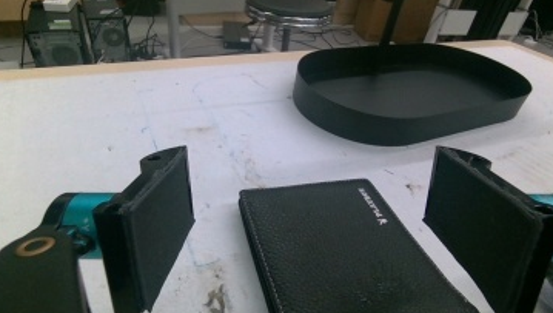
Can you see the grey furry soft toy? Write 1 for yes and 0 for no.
0
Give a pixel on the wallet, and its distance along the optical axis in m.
(350, 259), 0.176 meters
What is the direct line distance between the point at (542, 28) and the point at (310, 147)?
4.205 meters
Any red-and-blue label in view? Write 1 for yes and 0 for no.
0
